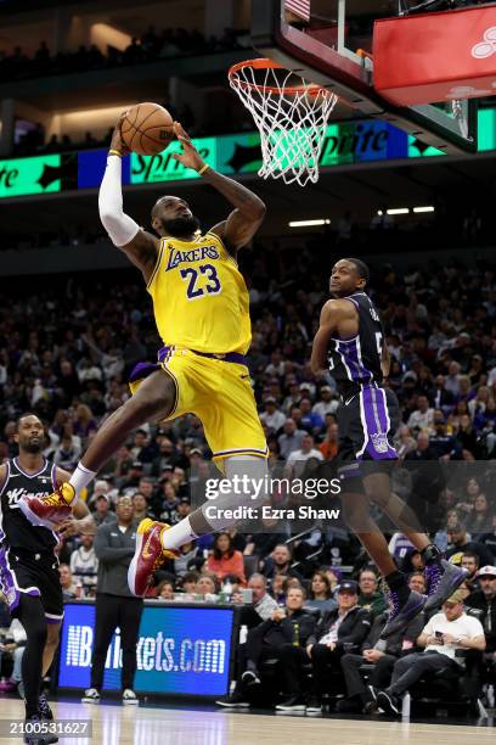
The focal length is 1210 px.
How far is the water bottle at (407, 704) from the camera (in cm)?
1134.4
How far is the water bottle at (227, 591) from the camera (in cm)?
1282.8
